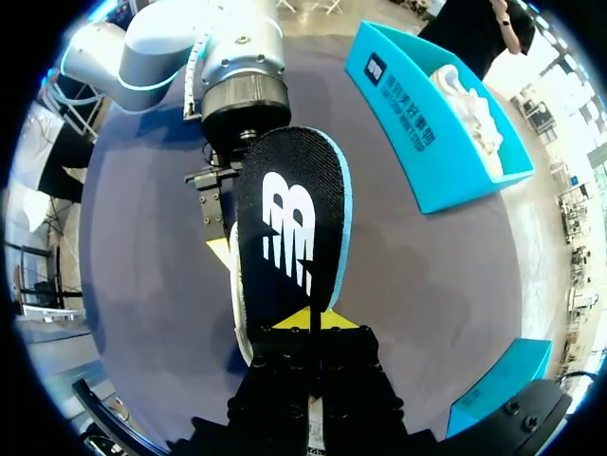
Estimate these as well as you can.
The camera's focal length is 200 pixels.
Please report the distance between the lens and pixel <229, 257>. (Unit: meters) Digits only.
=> 0.171
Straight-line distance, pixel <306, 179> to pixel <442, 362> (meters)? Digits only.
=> 0.363
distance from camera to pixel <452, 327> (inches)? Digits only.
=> 10.0
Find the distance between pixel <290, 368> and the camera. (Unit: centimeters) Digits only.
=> 6.2
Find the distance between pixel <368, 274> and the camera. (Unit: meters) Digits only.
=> 0.251
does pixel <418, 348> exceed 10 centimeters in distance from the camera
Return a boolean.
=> True
